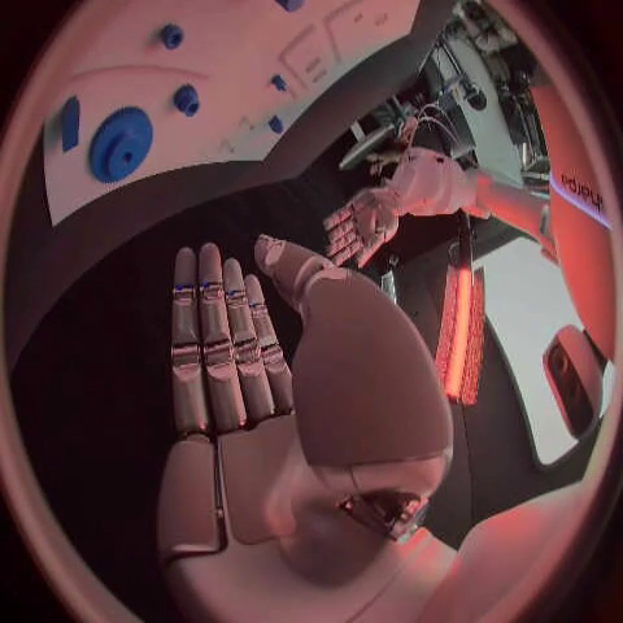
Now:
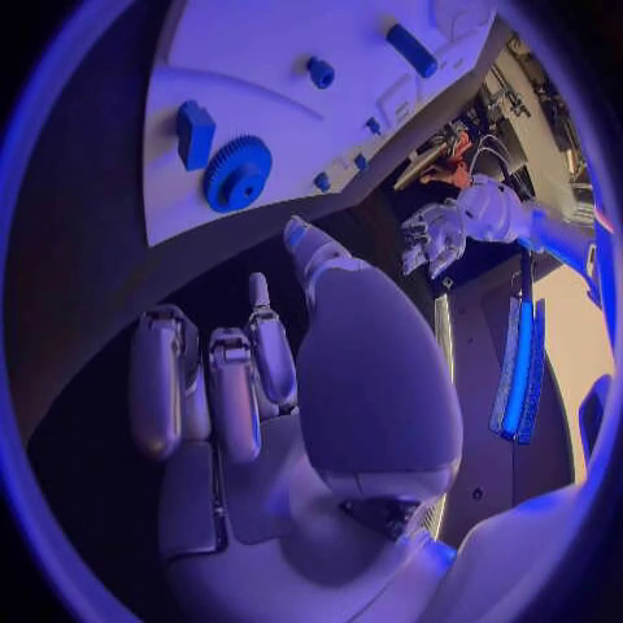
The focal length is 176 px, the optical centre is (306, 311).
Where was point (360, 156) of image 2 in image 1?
[274, 119]
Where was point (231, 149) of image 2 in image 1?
[108, 124]
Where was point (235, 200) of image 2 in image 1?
[115, 168]
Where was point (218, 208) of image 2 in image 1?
[106, 180]
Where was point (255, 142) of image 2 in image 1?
[130, 111]
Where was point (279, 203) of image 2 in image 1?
[181, 169]
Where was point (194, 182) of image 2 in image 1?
[81, 160]
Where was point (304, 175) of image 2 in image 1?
[204, 139]
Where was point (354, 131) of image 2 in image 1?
[257, 90]
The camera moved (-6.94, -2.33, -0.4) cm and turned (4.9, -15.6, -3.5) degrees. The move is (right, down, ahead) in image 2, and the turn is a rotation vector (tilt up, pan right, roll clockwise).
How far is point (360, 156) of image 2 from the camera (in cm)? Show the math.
In image 1: (274, 119)
Lens distortion: too large to triangulate
Estimated depth ~ 25.8 cm
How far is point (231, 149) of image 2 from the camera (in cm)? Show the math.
In image 1: (108, 124)
Lens distortion: too large to triangulate
Estimated depth ~ 9.7 cm
